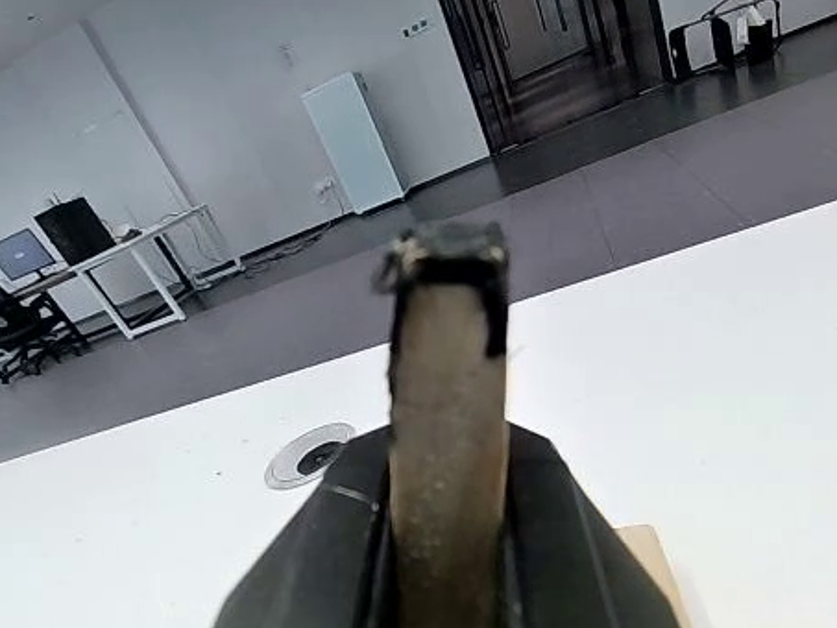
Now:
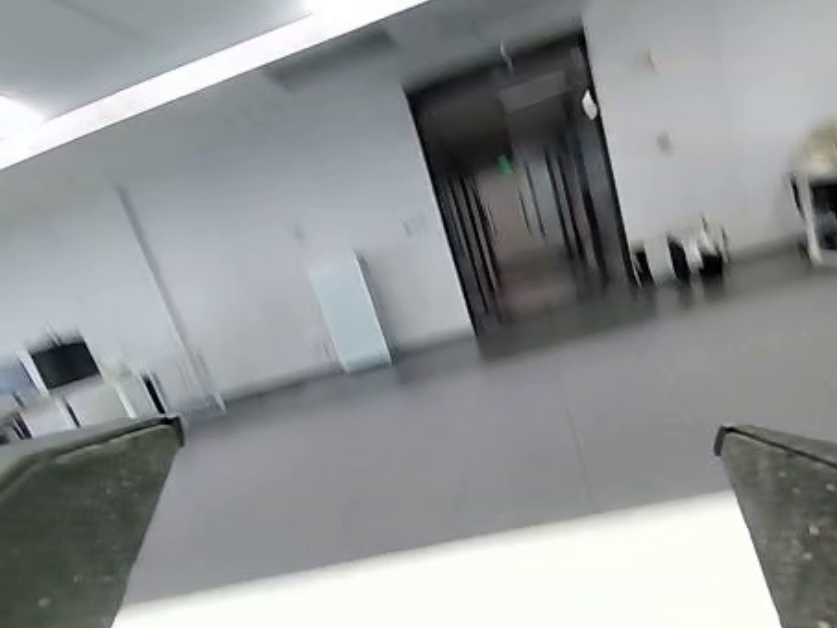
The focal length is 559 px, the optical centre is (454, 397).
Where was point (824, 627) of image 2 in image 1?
on the gripper
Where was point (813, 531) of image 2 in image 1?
on the gripper
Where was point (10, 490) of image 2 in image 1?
on the gripper
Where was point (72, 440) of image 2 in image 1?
on the gripper
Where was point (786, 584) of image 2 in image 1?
on the gripper
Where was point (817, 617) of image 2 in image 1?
on the gripper
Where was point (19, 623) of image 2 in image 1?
on the gripper
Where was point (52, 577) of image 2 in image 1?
on the gripper
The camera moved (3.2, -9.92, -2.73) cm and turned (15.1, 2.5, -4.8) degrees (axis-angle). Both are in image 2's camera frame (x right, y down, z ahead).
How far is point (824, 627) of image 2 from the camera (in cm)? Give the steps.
Same point in image 1: it moves with the camera, so can't triangulate
Depth ~ 7.0 cm
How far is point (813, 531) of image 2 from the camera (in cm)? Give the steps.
Same point in image 1: it moves with the camera, so can't triangulate
Depth ~ 7.2 cm
